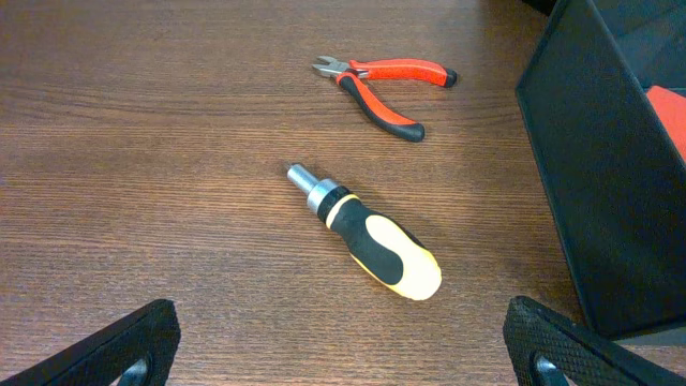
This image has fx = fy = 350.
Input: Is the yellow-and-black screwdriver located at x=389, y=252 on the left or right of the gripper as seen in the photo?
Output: right
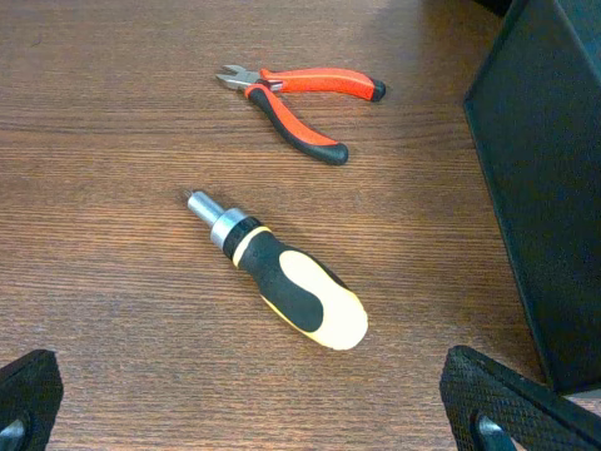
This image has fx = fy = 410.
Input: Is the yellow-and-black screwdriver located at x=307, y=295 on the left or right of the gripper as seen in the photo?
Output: right
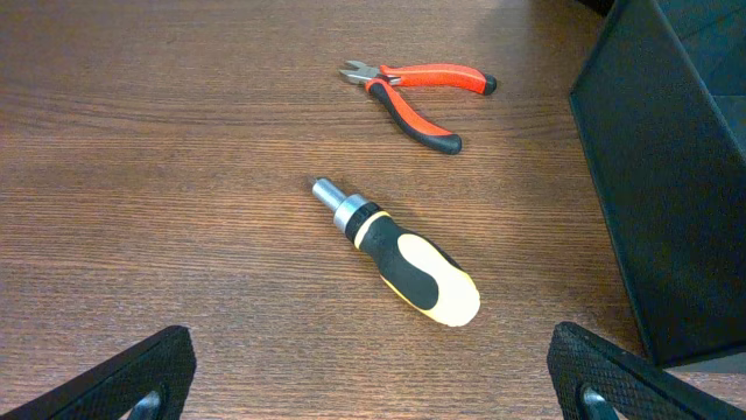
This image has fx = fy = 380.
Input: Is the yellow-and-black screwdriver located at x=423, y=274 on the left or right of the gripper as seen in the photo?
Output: right
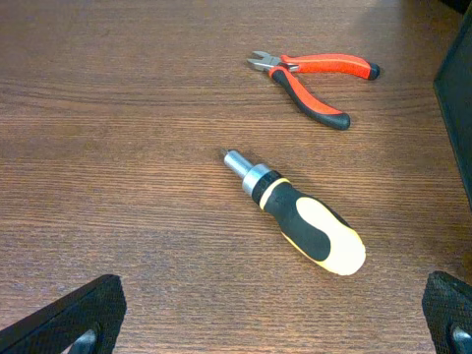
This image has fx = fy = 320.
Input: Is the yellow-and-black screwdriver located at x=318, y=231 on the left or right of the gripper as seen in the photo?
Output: right
